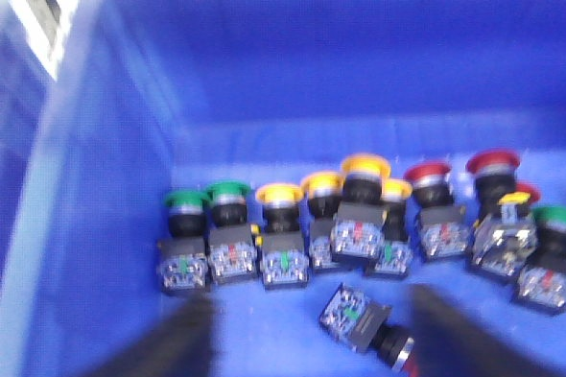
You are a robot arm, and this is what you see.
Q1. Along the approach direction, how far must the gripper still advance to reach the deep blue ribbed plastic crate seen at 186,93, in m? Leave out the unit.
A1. 0.276

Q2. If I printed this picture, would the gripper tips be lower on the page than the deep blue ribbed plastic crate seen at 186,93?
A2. yes

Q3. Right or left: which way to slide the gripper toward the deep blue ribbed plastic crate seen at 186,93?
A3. left

